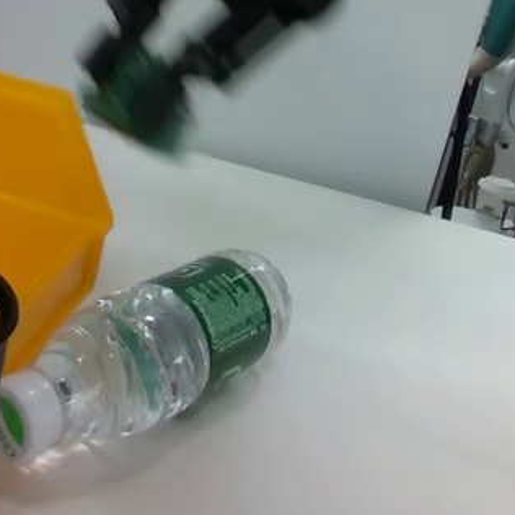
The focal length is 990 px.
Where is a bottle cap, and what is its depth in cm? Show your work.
Pixel: (28, 413)
Endpoints: (23, 464), (37, 372)
Span in pixels = sqrt((37 - 23)**2 + (464 - 372)**2) = 93 px
True span ~ 3.4 cm
Depth = focal length * true span / span in pixels = 990 * 3.4 / 93 = 36.2 cm
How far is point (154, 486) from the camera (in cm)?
40.9
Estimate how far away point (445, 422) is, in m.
0.50
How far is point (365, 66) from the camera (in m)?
0.79
